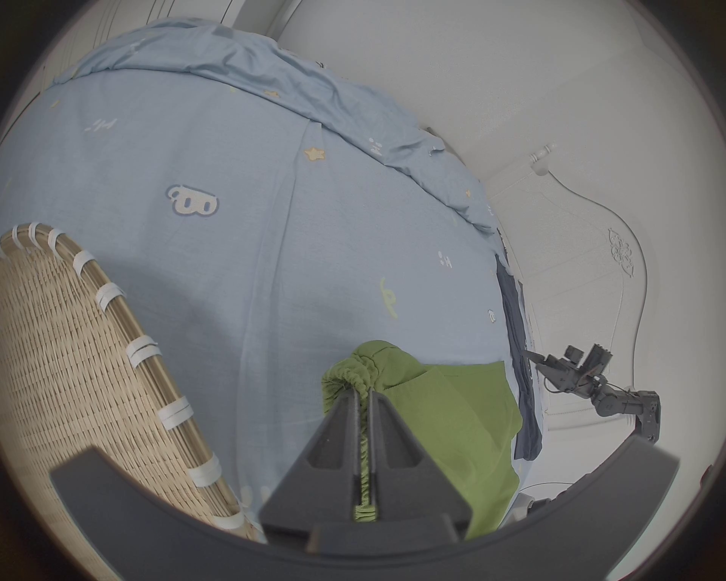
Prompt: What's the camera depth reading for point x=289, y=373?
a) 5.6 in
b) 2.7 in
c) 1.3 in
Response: a

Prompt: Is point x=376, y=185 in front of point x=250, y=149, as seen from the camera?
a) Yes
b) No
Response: b

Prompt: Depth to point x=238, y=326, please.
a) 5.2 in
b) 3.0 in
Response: a

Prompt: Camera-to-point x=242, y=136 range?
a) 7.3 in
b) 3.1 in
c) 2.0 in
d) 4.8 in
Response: a

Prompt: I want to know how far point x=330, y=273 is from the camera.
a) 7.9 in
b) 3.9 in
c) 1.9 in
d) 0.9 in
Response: a

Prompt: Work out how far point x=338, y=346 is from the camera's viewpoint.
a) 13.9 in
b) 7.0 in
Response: b

